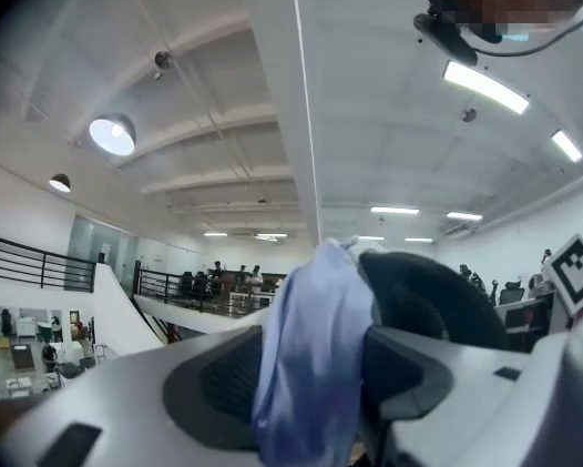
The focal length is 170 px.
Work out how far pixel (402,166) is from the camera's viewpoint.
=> Around 336 cm.
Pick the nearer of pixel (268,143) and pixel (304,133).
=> It looks like pixel (304,133) is nearer.
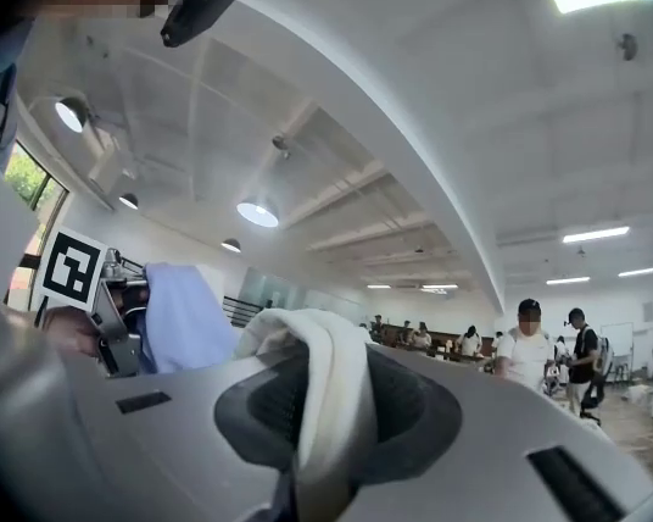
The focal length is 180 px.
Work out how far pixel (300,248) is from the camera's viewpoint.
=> Around 704 cm.
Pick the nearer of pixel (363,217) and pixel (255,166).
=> It looks like pixel (255,166) is nearer.
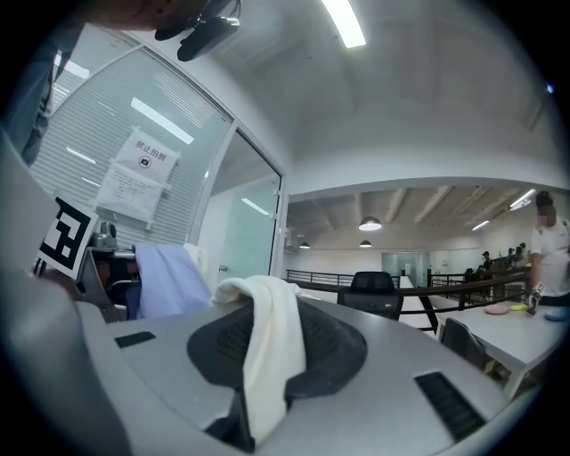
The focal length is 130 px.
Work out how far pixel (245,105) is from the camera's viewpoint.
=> Around 110 cm.
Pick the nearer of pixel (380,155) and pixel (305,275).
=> It looks like pixel (380,155) is nearer.
